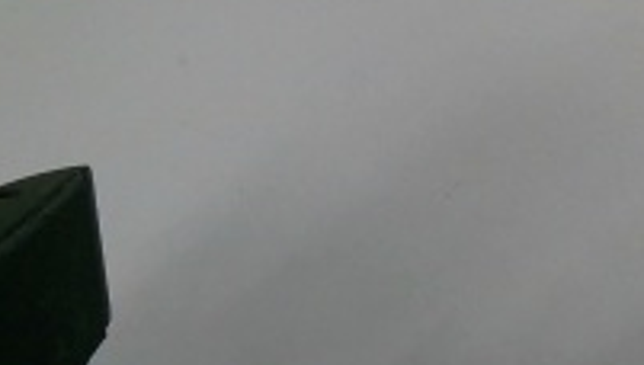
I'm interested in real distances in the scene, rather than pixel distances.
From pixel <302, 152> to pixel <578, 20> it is eight centimetres.
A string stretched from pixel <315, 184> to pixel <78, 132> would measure six centimetres.
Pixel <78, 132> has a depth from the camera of eighteen centimetres.
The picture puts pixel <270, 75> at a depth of eighteen centimetres.
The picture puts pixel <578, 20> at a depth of seventeen centimetres.
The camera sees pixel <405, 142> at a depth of seventeen centimetres.
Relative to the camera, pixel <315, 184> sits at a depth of sixteen centimetres.
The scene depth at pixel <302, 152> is seventeen centimetres.
